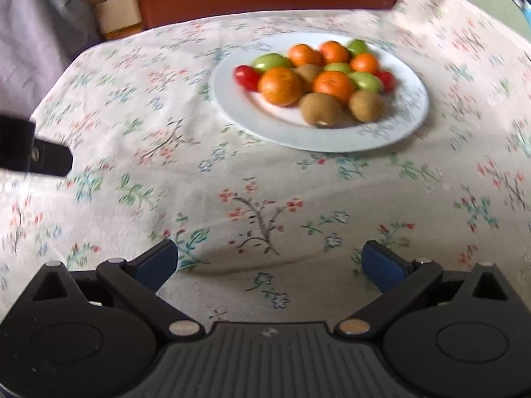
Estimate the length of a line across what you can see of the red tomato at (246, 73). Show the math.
True span ≈ 2.2 cm
Edge pixels: (243, 89), (248, 65)
Span in the image = √((248 - 243)² + (89 - 65)²) = 25 px
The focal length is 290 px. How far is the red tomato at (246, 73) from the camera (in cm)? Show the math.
Distance from the camera = focal length · true span / span in the image = 290 · 2.2 / 25 = 25.5 cm
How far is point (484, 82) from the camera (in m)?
0.26
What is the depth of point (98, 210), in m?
0.18
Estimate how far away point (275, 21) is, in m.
0.37
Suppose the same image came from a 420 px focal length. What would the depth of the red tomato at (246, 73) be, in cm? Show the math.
Distance from the camera = focal length · true span / span in the image = 420 · 2.2 / 25 = 37.0 cm
